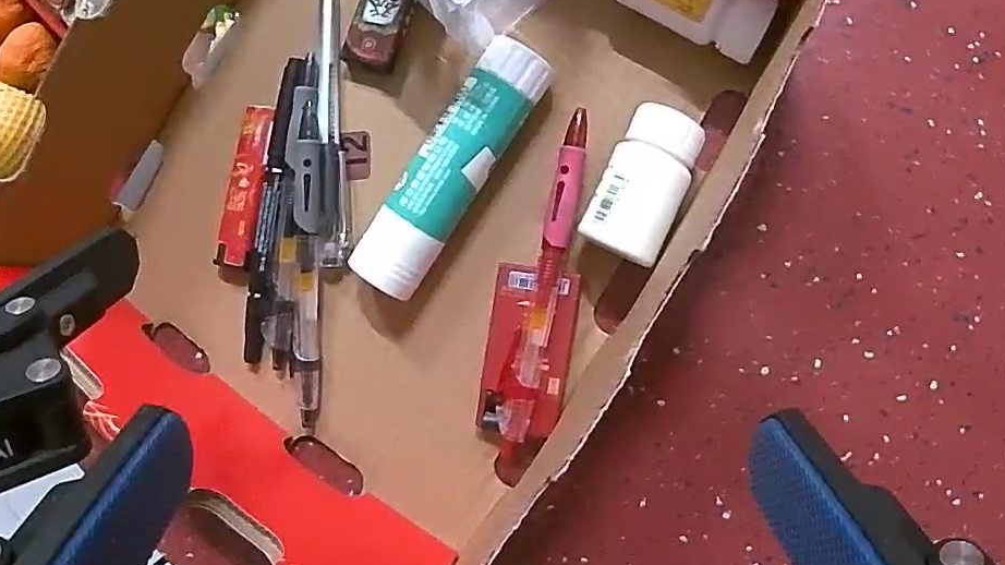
A curtain is raised over the photo from its bottom edge. Which of the pink pen @ x=558, y=191 or the red card @ x=564, y=334 gets covered first?
[A] the pink pen
[B] the red card

[B] the red card

If a zoomed-in crop is centered on the small white bottle @ x=640, y=180 and I want it on the green glue stick @ x=453, y=169 instead, which way do I slide the crop, left or right?
[A] right
[B] left

[B] left

